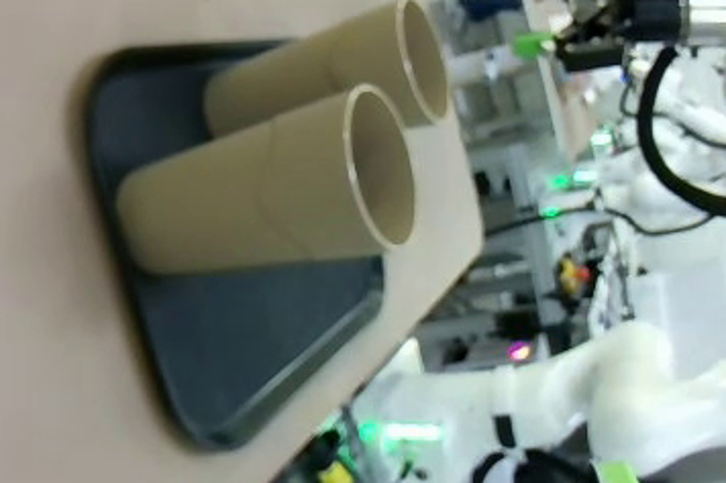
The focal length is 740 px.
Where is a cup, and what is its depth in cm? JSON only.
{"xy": [315, 182], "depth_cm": 34.6}
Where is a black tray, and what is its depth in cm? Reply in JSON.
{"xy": [233, 339], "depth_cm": 50.0}
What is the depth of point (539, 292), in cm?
226.6
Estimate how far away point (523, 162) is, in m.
2.38
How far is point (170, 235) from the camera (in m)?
0.40
